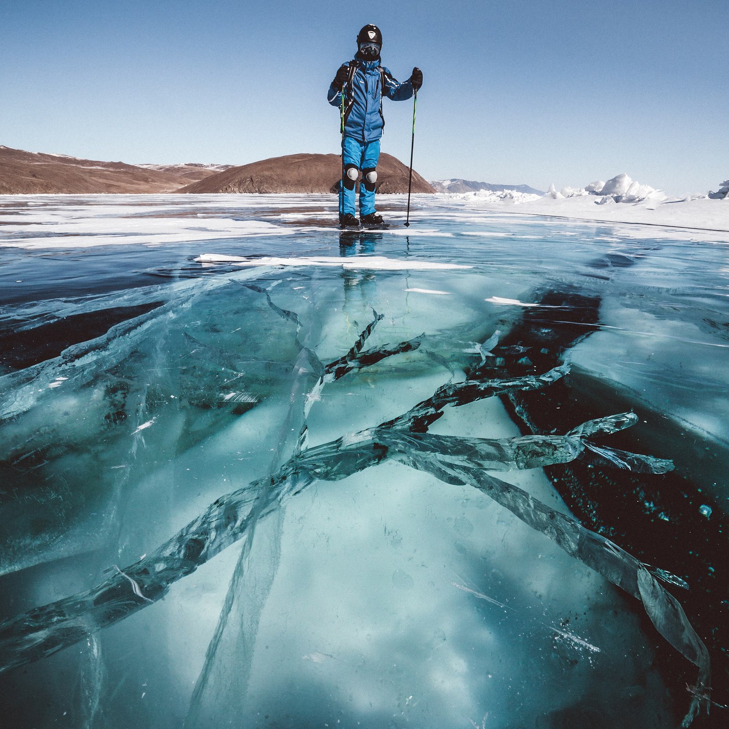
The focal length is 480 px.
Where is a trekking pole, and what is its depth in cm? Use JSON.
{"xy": [410, 173], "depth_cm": 445.8}
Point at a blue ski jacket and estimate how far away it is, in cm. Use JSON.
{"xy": [367, 98], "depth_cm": 396.0}
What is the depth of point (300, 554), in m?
1.140
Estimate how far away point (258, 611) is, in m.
1.097
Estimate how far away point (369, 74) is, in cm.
392.0
